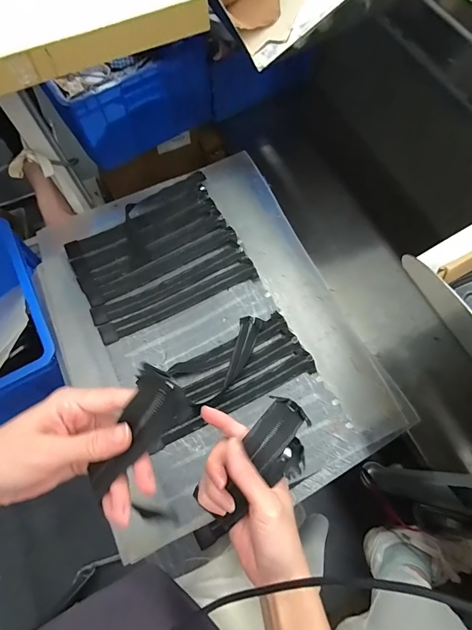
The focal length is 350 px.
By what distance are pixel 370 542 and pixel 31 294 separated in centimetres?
79.0

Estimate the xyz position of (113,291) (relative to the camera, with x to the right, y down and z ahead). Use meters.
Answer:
(-0.227, -0.043, 0.652)

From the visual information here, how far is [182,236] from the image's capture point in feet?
2.246

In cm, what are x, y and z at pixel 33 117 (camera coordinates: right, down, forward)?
(-36.1, -35.1, 62.9)

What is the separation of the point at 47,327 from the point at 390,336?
687 mm

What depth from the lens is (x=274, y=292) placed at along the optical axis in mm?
629

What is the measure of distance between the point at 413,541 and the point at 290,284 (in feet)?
1.545

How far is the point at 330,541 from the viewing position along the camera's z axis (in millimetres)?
800

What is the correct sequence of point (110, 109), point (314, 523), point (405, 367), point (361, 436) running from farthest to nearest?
point (110, 109) > point (405, 367) > point (314, 523) > point (361, 436)

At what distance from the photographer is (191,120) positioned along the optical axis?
38.14 inches

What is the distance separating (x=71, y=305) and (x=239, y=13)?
1.783 feet

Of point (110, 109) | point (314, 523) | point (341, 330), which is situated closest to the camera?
point (341, 330)

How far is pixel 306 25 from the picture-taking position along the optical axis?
19.39 inches

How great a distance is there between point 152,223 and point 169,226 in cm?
3.7

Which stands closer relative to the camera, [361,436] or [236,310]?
[361,436]

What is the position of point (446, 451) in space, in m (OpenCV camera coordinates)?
(0.421, 0.272, 0.705)

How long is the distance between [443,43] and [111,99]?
125.1 centimetres

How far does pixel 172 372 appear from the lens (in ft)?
1.905

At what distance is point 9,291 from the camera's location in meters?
0.885

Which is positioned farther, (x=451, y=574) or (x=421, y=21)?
(x=421, y=21)

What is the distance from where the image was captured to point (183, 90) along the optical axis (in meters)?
0.873

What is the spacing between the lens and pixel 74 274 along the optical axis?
0.662m

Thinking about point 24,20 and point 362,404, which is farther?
point 24,20
